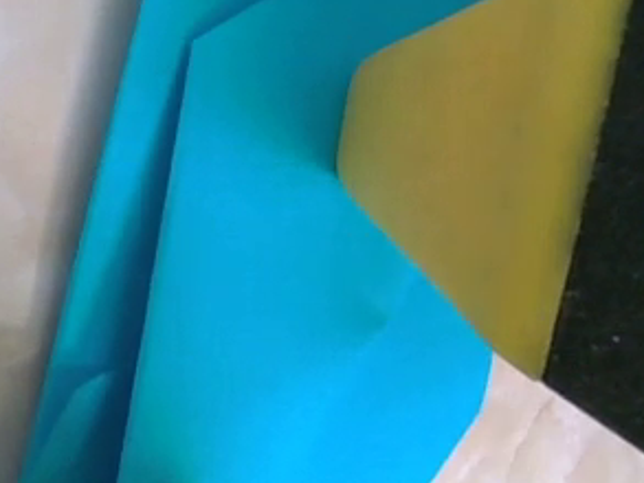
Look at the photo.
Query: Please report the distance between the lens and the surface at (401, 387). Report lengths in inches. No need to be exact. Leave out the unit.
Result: 5
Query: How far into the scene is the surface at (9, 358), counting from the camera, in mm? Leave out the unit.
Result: 85
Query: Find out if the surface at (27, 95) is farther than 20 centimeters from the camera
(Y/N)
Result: N.
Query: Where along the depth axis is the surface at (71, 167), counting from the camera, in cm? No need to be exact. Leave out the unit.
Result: 9
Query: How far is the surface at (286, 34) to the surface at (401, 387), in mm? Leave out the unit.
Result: 58
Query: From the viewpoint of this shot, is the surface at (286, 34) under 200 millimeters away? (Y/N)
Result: Y.
